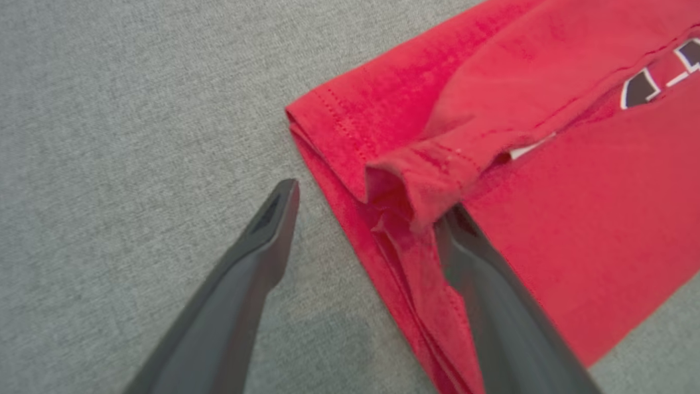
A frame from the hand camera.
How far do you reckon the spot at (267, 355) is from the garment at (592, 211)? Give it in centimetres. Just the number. 13.3
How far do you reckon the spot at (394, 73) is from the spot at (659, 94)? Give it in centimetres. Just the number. 12.9
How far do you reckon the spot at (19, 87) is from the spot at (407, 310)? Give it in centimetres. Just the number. 18.0
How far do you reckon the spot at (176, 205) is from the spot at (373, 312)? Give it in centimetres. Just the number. 8.1
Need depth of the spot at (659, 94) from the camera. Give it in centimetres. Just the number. 14.2
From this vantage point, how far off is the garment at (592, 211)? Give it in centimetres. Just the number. 12.7
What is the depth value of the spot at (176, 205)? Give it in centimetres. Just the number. 11.8
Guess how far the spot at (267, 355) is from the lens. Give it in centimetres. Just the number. 11.0
